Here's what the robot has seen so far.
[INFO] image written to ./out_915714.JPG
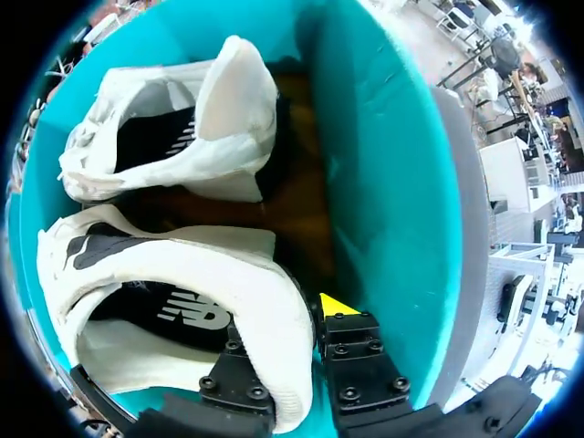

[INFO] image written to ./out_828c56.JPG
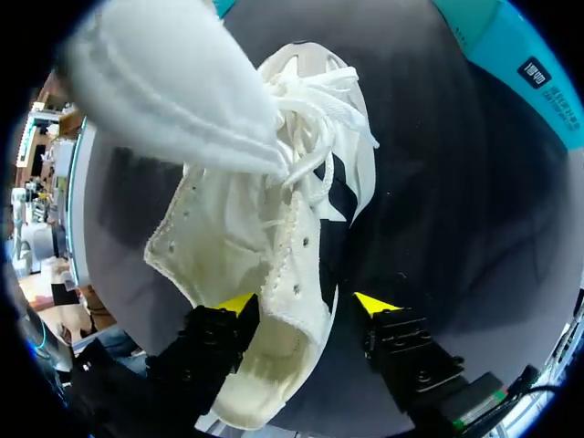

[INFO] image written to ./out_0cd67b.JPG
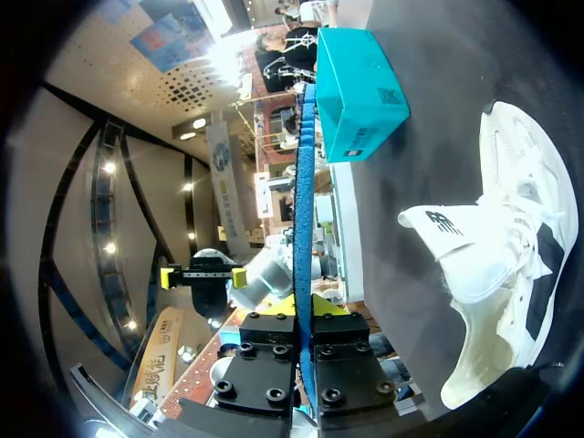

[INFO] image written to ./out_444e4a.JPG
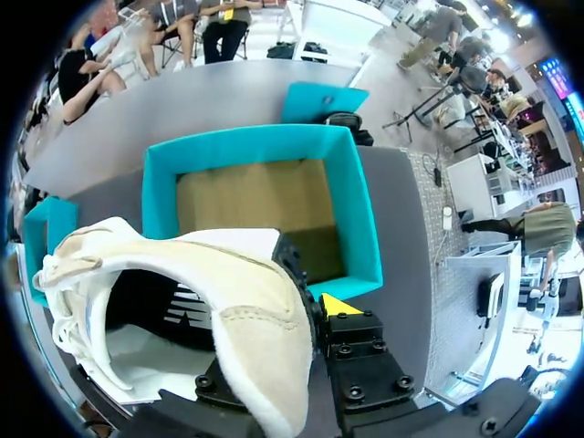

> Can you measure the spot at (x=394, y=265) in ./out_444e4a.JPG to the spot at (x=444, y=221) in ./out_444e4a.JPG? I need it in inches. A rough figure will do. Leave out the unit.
63
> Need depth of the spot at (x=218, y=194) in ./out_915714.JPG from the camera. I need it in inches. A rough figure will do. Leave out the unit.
6
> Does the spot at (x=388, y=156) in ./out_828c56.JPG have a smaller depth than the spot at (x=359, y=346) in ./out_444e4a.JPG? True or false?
false
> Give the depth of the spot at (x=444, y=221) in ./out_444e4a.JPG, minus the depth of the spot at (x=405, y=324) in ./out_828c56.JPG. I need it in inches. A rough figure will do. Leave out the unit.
59
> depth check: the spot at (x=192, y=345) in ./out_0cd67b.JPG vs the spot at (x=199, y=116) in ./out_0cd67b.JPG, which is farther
spot at (x=199, y=116) in ./out_0cd67b.JPG
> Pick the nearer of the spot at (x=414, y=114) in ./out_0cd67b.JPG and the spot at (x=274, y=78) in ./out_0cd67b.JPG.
spot at (x=414, y=114) in ./out_0cd67b.JPG
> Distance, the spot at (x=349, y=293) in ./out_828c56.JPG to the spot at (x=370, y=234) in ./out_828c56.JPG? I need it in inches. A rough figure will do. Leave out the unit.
2
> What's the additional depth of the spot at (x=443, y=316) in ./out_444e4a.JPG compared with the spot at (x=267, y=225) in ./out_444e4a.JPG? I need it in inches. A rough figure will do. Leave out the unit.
43
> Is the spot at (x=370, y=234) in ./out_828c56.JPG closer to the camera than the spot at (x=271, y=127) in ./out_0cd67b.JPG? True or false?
true
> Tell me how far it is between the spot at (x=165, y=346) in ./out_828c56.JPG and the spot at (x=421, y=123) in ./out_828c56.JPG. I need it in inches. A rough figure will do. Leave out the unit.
20
